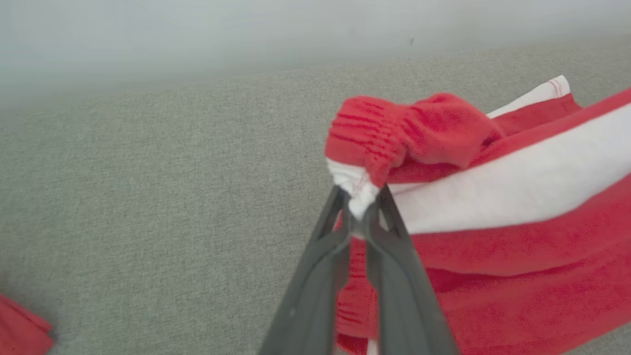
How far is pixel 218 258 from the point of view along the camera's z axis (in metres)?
0.206

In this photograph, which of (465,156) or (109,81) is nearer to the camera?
(465,156)

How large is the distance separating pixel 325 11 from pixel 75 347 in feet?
1.229

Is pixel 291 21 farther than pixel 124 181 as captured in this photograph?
Yes

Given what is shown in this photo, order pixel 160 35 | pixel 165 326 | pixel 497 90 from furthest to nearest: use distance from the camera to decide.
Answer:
1. pixel 160 35
2. pixel 497 90
3. pixel 165 326

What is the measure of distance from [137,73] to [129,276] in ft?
1.013

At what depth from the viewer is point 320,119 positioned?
26.5 cm

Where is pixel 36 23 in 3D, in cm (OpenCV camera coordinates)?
(-28.2, -15.6, 35.2)

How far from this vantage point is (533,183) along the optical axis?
0.320 feet

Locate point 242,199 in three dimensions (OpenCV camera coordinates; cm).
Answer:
(-4.6, 1.3, 22.5)

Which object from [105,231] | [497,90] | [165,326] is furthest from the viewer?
[497,90]

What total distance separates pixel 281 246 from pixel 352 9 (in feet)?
1.030

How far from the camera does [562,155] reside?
0.318 ft

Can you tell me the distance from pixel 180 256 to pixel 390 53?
384mm

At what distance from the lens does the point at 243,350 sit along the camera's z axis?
182 millimetres

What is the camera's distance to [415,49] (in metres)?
0.464

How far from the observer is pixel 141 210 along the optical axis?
22.4cm

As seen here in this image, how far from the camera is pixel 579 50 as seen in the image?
323mm

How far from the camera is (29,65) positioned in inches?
15.43

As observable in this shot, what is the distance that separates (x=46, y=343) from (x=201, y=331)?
2.90 inches

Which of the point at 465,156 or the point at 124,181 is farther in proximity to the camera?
the point at 124,181

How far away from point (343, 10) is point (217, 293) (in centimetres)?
34.2

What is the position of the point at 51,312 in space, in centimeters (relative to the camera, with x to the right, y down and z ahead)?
(-13.9, 7.1, 19.5)
